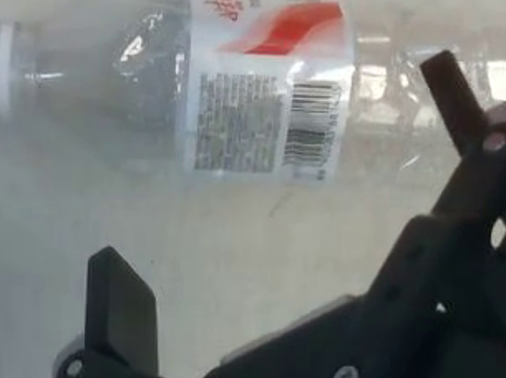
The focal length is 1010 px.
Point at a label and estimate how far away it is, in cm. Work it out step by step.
Location: (271, 68)
Opposite edges: (188, 78), (348, 87)
Size in pixels = √((348 - 188)² + (87 - 78)²) = 160 px
True size ≈ 4.8 cm
Depth = focal length · true size / size in pixels = 1010 · 4.8 / 160 = 30.3 cm
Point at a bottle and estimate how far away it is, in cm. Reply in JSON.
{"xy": [201, 80], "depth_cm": 30.0}
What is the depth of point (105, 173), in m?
0.384
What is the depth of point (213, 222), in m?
0.397
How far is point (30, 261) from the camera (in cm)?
40.5
